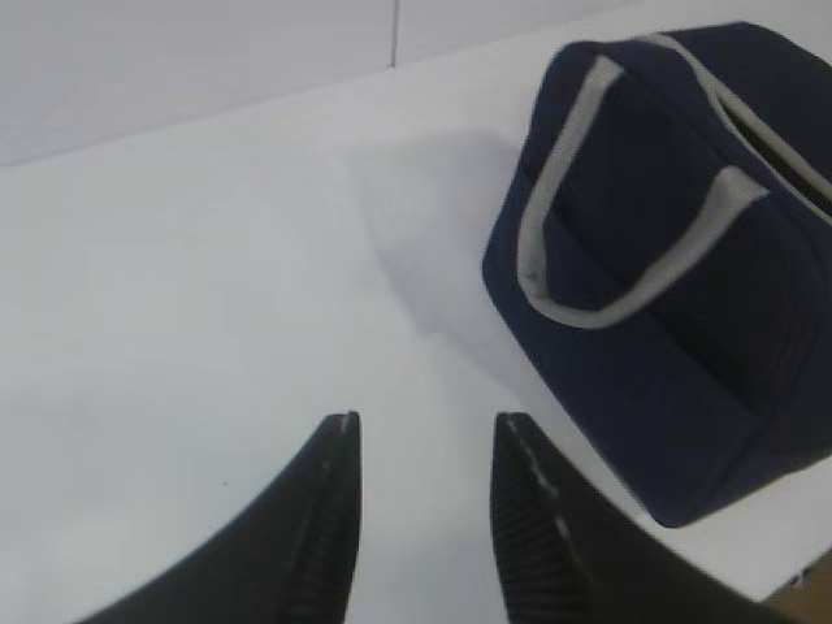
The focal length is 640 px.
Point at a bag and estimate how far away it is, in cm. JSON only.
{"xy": [657, 265], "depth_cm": 31.2}
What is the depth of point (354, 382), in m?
0.453
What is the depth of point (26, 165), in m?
0.548
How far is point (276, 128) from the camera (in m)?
0.614
